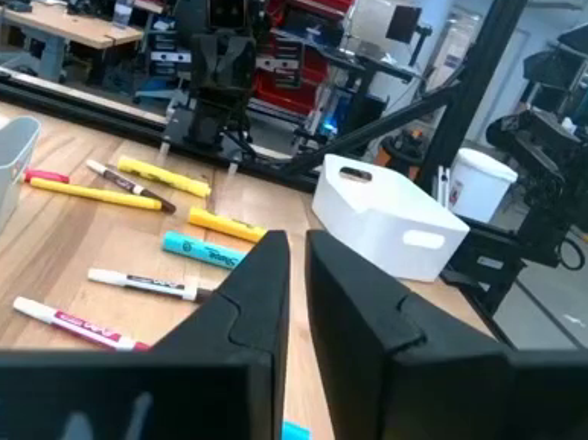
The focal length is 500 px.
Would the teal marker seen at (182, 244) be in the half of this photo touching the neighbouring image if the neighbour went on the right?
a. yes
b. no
b

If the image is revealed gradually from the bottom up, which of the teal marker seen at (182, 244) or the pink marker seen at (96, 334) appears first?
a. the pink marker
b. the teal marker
a

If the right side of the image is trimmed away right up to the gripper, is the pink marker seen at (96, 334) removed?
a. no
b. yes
a

